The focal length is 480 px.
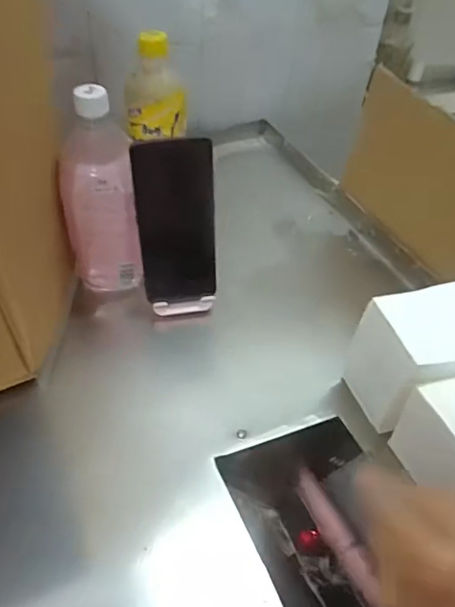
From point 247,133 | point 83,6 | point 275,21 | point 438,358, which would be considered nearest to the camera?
point 438,358

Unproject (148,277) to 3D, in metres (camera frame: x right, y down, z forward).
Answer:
(-0.083, -0.026, 0.501)

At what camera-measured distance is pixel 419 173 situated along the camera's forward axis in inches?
21.75

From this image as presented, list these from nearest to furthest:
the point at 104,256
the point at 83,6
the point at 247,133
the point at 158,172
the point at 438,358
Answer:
the point at 438,358 → the point at 158,172 → the point at 104,256 → the point at 83,6 → the point at 247,133

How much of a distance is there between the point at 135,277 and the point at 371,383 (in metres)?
0.280

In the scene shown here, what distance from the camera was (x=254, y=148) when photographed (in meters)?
0.819

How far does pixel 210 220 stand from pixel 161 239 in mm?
52

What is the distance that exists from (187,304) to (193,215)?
0.097 meters

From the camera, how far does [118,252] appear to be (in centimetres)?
50.6

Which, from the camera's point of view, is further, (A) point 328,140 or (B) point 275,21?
(A) point 328,140

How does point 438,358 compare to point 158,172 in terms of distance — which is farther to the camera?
point 158,172

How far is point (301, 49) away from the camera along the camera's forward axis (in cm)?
76.9

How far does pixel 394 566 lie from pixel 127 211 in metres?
0.368

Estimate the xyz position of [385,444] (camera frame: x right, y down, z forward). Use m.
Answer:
(0.137, 0.124, 0.425)

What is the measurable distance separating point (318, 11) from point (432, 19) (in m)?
0.345

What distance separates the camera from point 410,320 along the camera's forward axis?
1.277 feet

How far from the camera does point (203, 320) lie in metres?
0.550

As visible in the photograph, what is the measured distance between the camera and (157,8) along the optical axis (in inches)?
25.70

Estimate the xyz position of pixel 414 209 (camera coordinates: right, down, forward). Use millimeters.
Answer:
(203, -100, 564)

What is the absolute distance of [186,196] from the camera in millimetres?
470

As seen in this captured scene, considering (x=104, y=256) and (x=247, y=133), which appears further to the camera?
(x=247, y=133)

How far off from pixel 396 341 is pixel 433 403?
0.172 ft

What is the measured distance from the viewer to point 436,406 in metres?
0.357
